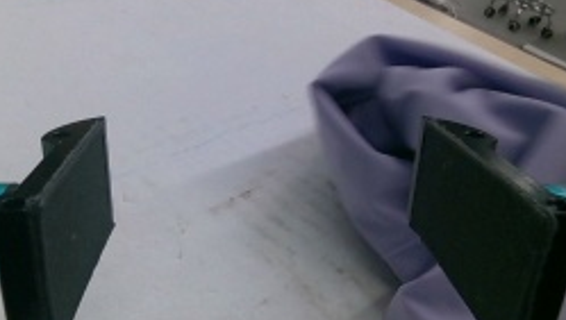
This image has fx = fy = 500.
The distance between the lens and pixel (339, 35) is 16.8 inches.
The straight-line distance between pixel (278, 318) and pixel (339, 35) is 11.7 inches.
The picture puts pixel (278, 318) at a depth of 7.2 inches.
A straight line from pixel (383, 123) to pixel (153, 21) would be 8.2 inches long.
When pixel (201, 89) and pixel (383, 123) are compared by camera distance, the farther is pixel (201, 89).
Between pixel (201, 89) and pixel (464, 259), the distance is 8.8 inches.
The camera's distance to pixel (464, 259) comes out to 3.7 inches.
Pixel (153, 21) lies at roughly 13.7 inches from the camera.
